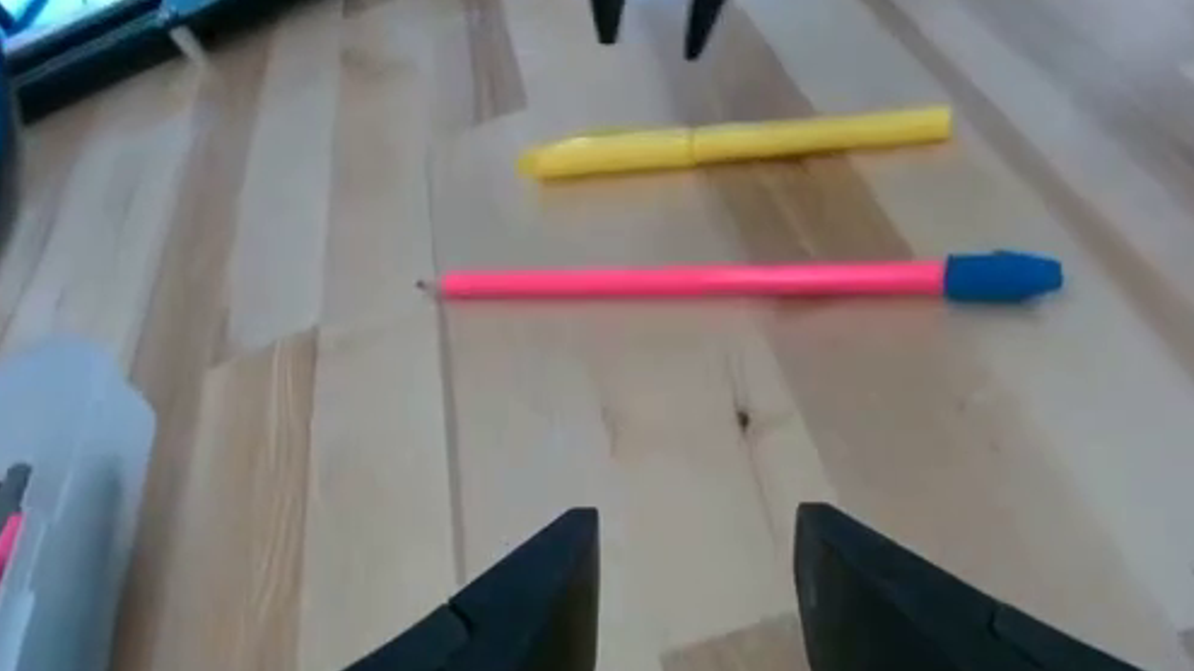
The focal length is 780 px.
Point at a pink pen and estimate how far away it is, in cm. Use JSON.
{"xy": [734, 278], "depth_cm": 21.2}
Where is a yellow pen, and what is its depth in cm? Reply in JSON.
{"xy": [734, 143], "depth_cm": 24.4}
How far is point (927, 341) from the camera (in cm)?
18.6
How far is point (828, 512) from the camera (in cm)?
10.2
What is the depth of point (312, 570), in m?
0.203
